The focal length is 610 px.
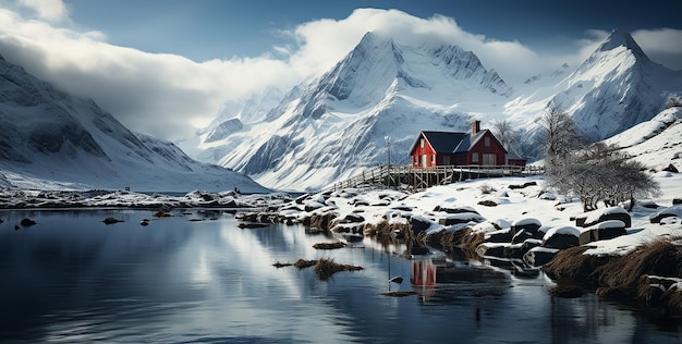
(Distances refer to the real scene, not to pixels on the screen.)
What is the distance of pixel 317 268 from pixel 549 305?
44.8 ft

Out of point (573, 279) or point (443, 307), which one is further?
point (573, 279)

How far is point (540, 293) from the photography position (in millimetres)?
27906

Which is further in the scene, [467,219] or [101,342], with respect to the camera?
[467,219]

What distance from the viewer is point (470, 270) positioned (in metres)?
34.8

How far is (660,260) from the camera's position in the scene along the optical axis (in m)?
26.1

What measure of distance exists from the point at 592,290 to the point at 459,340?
1110cm

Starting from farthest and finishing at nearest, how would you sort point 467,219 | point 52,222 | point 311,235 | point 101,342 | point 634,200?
point 52,222 → point 311,235 → point 467,219 → point 634,200 → point 101,342

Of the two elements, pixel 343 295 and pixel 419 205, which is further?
pixel 419 205

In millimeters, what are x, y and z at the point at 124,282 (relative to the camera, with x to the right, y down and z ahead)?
(-11227, 5741, 31500)

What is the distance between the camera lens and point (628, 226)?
3422 centimetres

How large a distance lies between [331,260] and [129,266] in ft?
42.0

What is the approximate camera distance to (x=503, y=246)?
40.3 metres

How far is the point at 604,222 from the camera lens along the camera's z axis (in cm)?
3344

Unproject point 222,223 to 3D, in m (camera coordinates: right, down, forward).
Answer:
(-15.09, 6.60, 77.44)

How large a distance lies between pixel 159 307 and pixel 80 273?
1173cm

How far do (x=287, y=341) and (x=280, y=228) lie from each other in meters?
51.2

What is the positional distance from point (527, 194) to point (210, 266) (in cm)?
3221

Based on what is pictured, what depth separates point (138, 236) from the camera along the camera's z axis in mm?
57844

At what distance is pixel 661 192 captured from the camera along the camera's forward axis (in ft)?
147

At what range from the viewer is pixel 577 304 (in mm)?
25469

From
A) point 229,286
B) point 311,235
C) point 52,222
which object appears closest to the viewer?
point 229,286

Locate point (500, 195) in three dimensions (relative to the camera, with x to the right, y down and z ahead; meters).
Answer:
(15.44, 2.27, 58.69)
